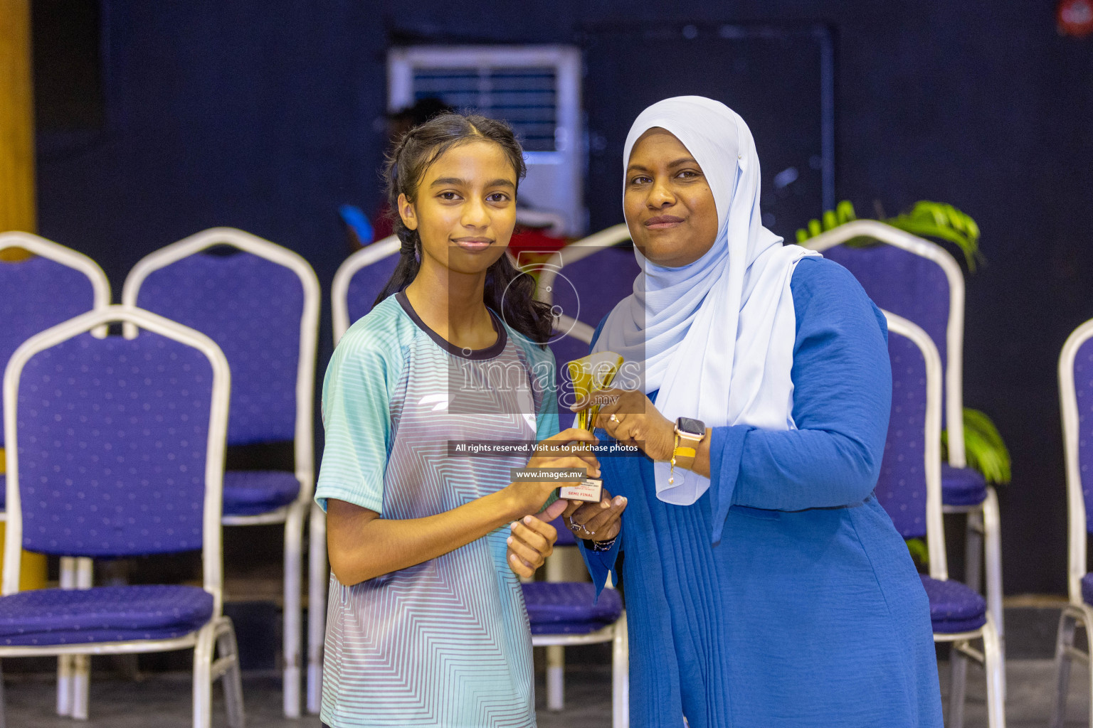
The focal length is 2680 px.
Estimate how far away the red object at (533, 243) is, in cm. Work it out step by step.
Edges: (508, 246), (566, 240)
Real size: about 11.0 cm
Apparent size = sqrt((566 - 508)^2 + (246 - 240)^2) = 58 px
Distance from the camera = focal length * real size / apparent size = 2680 * 11.0 / 58 = 508.3 cm
